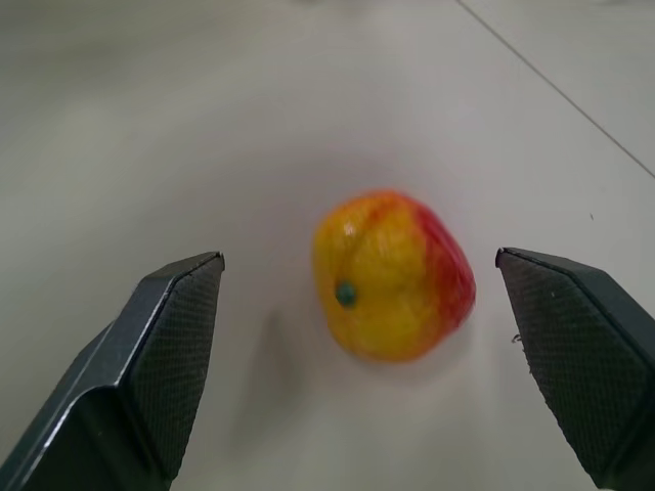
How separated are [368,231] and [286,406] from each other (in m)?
0.058

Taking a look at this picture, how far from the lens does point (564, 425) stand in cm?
7.4

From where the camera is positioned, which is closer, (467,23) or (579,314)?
(579,314)

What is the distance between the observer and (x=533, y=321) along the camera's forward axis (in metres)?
0.086

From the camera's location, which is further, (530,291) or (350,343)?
(350,343)

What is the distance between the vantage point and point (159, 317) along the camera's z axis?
0.066 metres

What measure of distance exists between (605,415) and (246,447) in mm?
84

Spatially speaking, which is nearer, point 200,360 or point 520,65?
point 200,360

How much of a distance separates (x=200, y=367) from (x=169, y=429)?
0.055 ft

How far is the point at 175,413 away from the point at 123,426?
12mm

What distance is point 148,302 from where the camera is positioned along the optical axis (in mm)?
68

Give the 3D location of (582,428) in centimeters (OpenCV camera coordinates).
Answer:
(4.5, 3.1, 6.9)

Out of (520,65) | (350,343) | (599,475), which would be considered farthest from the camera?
(520,65)

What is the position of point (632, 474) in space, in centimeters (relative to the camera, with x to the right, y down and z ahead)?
(4.7, 3.5, 6.1)

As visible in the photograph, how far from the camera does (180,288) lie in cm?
7.4

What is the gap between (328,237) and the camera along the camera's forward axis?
12.1 cm

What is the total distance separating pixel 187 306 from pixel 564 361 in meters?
0.071

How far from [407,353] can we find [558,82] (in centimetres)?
22.5

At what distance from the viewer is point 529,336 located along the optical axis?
8.8cm

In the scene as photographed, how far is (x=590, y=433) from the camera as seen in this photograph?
67 millimetres

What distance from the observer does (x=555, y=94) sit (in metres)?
0.242

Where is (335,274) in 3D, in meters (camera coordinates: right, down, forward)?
(0.004, 0.009, 0.119)

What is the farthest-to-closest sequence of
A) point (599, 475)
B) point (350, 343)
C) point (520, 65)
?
1. point (520, 65)
2. point (350, 343)
3. point (599, 475)
